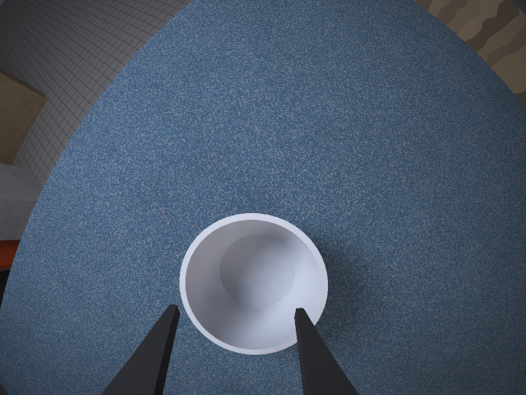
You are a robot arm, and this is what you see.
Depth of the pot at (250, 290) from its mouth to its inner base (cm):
6
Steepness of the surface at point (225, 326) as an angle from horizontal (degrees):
81
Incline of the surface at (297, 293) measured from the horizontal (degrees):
68
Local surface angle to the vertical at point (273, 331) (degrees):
10
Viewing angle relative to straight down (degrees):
5
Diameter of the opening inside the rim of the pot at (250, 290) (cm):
10
